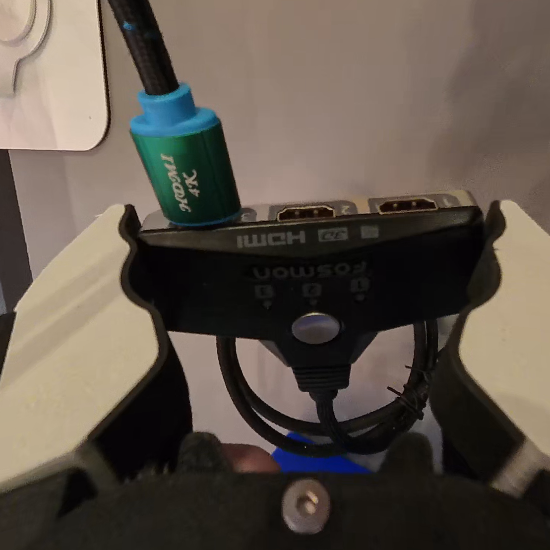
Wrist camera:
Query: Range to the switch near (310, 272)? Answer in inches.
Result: around 4.1 inches
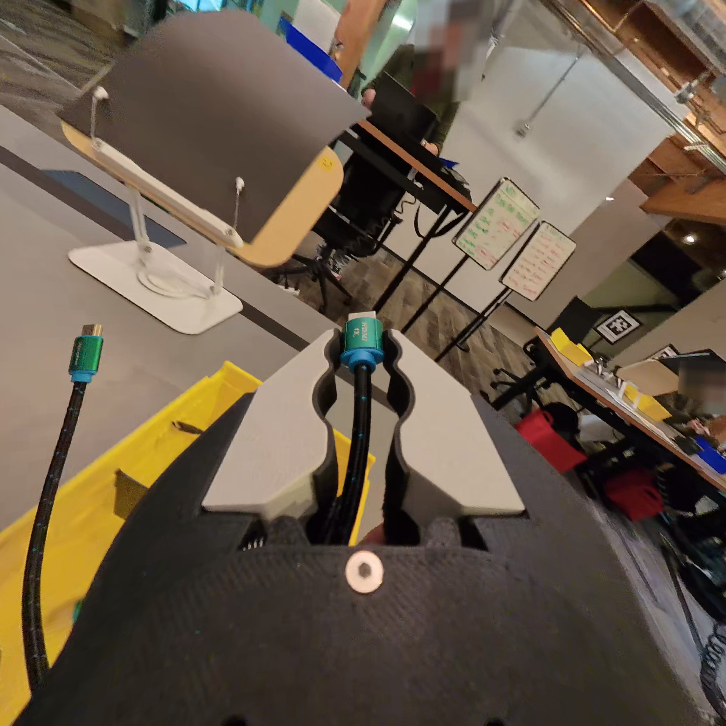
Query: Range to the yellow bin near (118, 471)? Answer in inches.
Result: around 9.7 inches
